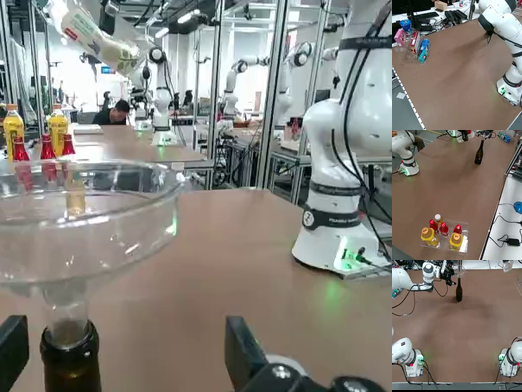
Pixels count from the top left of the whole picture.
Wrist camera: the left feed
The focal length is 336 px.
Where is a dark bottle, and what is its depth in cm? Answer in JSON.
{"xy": [72, 370], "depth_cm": 16.2}
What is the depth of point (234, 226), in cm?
106.9
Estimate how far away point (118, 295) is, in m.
0.710
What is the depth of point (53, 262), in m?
0.116
